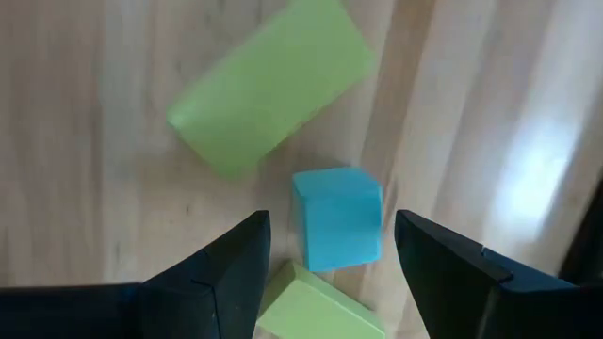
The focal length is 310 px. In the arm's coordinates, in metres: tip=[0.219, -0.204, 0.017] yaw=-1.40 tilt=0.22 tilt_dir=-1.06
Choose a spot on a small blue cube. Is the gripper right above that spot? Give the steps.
Small blue cube: pixel (336, 218)
Going straight down, the gripper lands at: (336, 222)
Error right in the image ≈ -0.001 m
Error up in the image ≈ 0.003 m
Image right, in the arm's axes = (cos(yaw), sin(yaw)) = (cos(-1.40), sin(-1.40)) = (0.170, -0.985)
Image up, in the arm's axes = (-sin(yaw), cos(yaw)) = (0.985, 0.170)
Move = error right × image right + error up × image up = -0.001 × (0.170, -0.985) + 0.003 × (0.985, 0.170) = (0.003, 0.001) m
Target = tip + move = (0.219, -0.204) + (0.003, 0.001) = (0.222, -0.203) m
Length of the move = √(0.003² + 0.001²) = 0.003 m
Lined up (within 0.02 m)? 0.003 < 0.02, so yes
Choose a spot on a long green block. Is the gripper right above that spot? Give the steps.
Long green block: pixel (268, 89)
Going straight down, the gripper lands at: (336, 222)
Error right in the image ≈ -0.022 m
Error up in the image ≈ 0.046 m
Image right, in the arm's axes = (cos(yaw), sin(yaw)) = (cos(-1.40), sin(-1.40)) = (0.170, -0.985)
Image up, in the arm's axes = (-sin(yaw), cos(yaw)) = (0.985, 0.170)
Move = error right × image right + error up × image up = -0.022 × (0.170, -0.985) + 0.046 × (0.985, 0.170) = (0.042, 0.029) m
Target = tip + move = (0.219, -0.204) + (0.042, 0.029) = (0.261, -0.175) m
Length of the move = √(0.042² + 0.029²) = 0.051 m
Lined up (within 0.02 m)? 0.051 ≥ 0.02, so no
